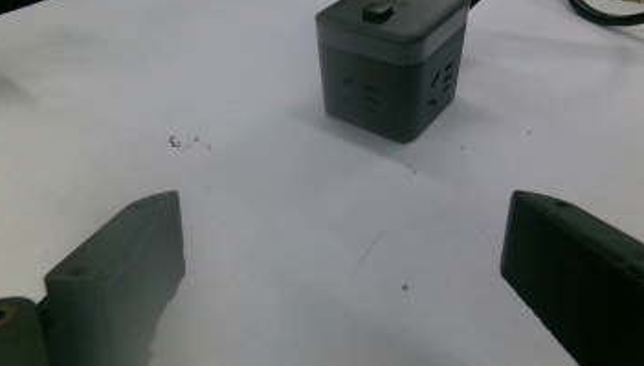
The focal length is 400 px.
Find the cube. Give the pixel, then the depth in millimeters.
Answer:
[390, 52], 177 millimeters

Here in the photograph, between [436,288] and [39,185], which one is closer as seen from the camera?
[436,288]

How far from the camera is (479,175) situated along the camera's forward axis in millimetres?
187

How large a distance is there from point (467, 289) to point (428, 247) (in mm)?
22

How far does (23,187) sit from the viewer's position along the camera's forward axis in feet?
0.700

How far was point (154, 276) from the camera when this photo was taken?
79 mm

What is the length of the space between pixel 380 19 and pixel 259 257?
11.9 centimetres

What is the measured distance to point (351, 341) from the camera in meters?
0.138

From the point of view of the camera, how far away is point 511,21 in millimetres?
292

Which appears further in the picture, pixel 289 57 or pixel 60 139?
pixel 289 57

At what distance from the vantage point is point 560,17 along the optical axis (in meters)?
0.287

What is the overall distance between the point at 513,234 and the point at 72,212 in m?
0.198

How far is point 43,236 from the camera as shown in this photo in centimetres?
18.6

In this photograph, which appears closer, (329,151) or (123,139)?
(329,151)

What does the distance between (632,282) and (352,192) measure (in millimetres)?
128

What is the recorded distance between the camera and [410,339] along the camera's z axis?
0.449ft

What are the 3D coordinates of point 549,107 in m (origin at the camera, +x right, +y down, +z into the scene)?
(0.122, -0.040, 0.218)

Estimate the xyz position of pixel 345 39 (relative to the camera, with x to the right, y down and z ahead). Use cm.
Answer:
(1.1, -6.7, 18.8)
